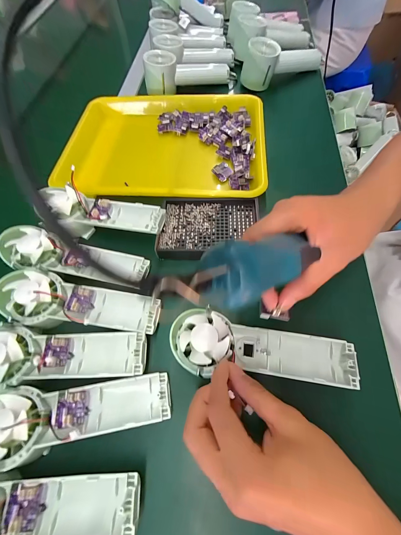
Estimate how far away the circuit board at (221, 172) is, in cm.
36.7
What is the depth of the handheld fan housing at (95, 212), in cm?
32.1
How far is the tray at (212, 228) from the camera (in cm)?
31.7
